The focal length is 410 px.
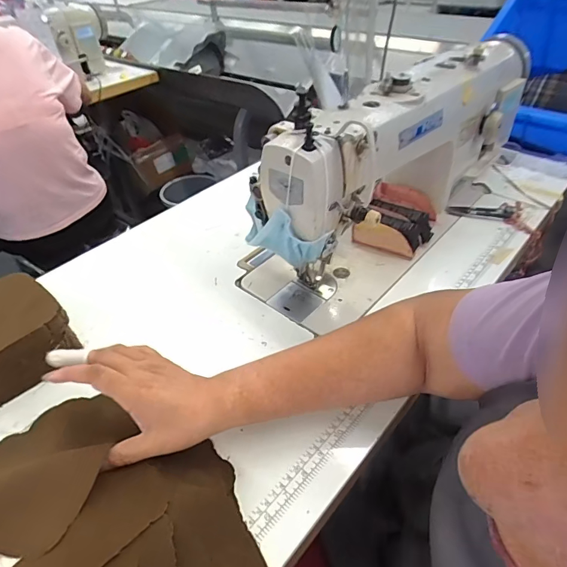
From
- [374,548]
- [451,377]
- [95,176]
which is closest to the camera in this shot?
[451,377]

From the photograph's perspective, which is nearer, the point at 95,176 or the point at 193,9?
the point at 95,176

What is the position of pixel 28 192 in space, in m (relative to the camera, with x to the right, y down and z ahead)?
(-0.676, -0.242, 1.095)

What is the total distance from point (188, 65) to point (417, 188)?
1.31m

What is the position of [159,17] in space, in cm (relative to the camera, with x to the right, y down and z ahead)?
(-61.6, -132.2, 205.0)

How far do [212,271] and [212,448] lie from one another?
286 mm

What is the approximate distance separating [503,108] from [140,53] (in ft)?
6.74

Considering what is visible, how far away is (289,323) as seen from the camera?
0.54 metres

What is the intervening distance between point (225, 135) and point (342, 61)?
1.02 m

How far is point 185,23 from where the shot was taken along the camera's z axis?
194.7cm

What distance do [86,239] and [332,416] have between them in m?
1.17

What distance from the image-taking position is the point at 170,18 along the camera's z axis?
197.8cm

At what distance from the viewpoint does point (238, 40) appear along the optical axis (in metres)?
1.82

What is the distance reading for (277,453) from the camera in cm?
41.4

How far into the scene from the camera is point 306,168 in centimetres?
42.4

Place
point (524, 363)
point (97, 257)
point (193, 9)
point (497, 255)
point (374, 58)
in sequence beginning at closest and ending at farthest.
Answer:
point (524, 363)
point (497, 255)
point (97, 257)
point (374, 58)
point (193, 9)

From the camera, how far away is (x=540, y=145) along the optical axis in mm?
812

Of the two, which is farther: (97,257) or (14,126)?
(14,126)

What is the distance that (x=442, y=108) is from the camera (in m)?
0.54

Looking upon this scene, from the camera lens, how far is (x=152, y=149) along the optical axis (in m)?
1.82

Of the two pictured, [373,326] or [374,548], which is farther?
[374,548]

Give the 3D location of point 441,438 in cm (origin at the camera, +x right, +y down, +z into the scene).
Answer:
(23.3, 23.0, 61.2)

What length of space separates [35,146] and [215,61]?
0.89 m
